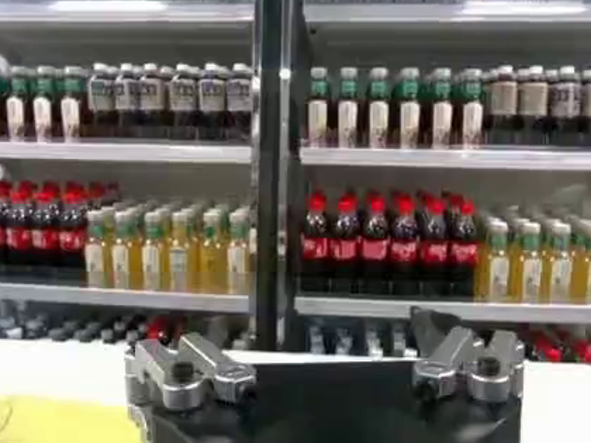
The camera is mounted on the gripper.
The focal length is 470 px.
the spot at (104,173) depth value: 1454 mm
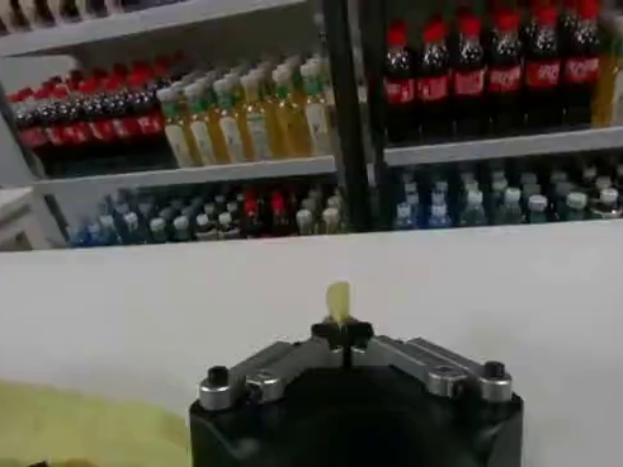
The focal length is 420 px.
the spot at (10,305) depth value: 494 mm
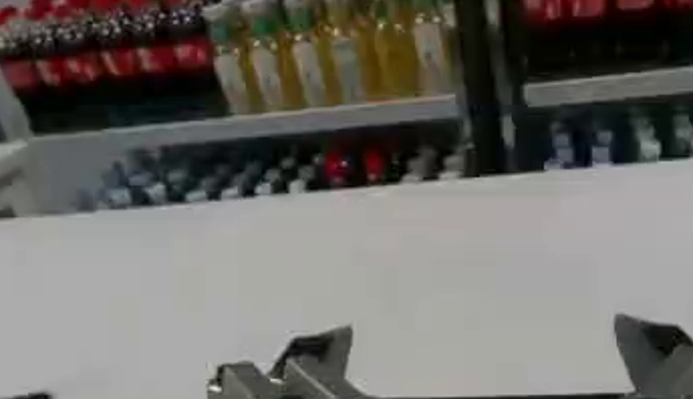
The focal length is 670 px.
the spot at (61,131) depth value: 1372 mm
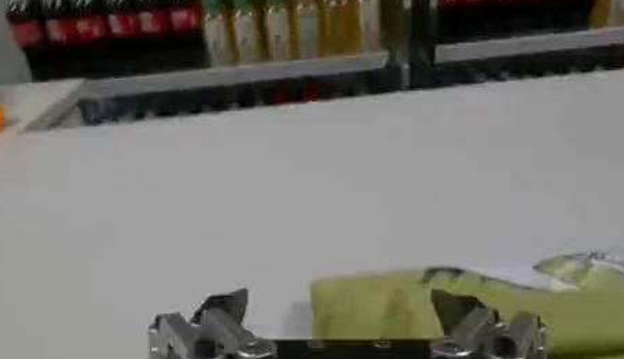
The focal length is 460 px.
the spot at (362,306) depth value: 274 mm
